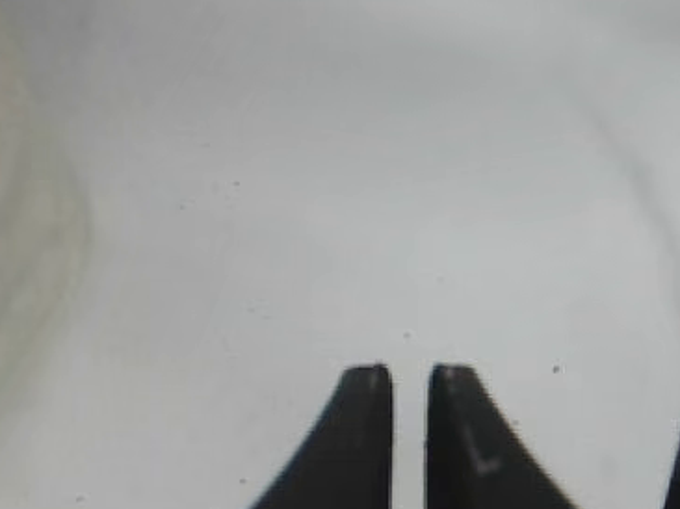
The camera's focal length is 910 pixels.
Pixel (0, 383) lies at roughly 24.0 cm from the camera.
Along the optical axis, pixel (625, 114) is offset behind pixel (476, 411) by 16.1 cm.
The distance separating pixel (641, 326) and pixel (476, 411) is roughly 15.8 cm.
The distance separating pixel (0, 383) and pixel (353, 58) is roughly 12.9 cm.
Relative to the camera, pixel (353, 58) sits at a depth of 26.6 cm.
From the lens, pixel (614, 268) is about 25.0 cm away.
